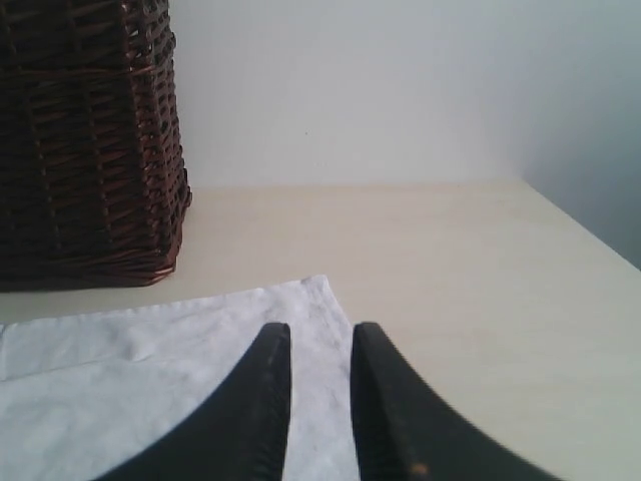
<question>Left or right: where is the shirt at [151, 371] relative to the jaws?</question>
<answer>Confirmed: left.</answer>
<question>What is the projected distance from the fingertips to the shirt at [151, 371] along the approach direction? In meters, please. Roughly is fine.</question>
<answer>Something like 0.21 meters.</answer>
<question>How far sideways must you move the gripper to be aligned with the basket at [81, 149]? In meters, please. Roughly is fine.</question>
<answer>Just about 0.19 meters to the left.</answer>
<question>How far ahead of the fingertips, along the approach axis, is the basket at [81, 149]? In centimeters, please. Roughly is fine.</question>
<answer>Around 31 centimeters forward.</answer>
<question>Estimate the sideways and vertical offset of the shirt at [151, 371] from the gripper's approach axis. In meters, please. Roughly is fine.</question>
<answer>Shift 0.12 meters to the left and 0.17 meters down.</answer>
